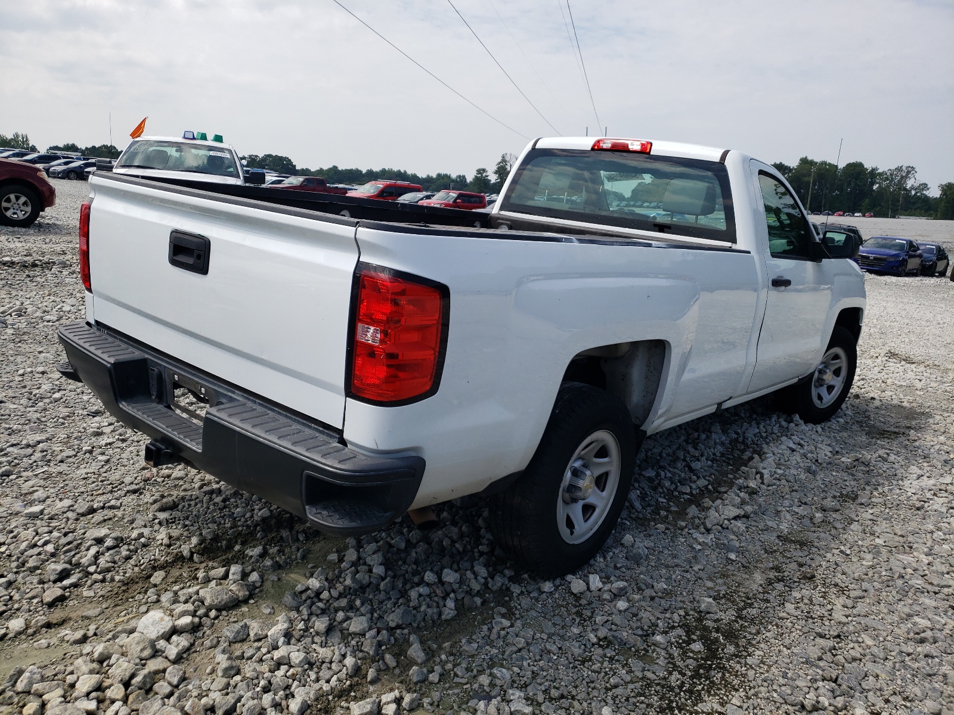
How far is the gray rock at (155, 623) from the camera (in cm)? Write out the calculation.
Endpoints: (142, 617), (172, 633)
True size ≈ 12.5 cm
Size in the image = √((172 − 142)² + (633 − 617)²) = 34 px
Focal length ≈ 720 px
Depth = focal length × true size ÷ size in the image = 720 × 12.5 ÷ 34 = 264.7 cm
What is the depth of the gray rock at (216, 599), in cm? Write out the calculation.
Endpoints: (203, 604), (237, 598)
True size ≈ 13.4 cm
Size in the image = √((237 − 203)² + (604 − 598)²) = 35 px
Depth = focal length × true size ÷ size in the image = 720 × 13.4 ÷ 35 = 275.7 cm
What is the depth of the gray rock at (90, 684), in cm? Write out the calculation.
Endpoints: (75, 683), (101, 683)
True size ≈ 8.6 cm
Size in the image = 101 − 75 = 26 px
Depth = focal length × true size ÷ size in the image = 720 × 8.6 ÷ 26 = 238.2 cm
